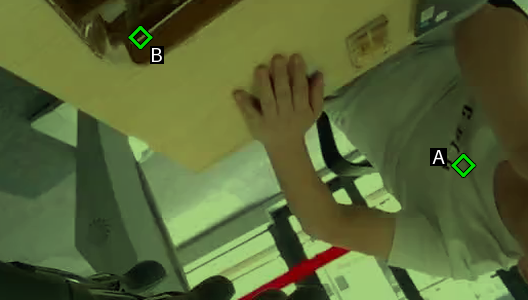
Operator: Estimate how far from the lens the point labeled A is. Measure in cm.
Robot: approximately 83.2 centimeters
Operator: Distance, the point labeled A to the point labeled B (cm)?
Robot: approximately 75.5 centimeters
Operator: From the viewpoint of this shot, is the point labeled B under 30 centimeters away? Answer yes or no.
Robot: yes
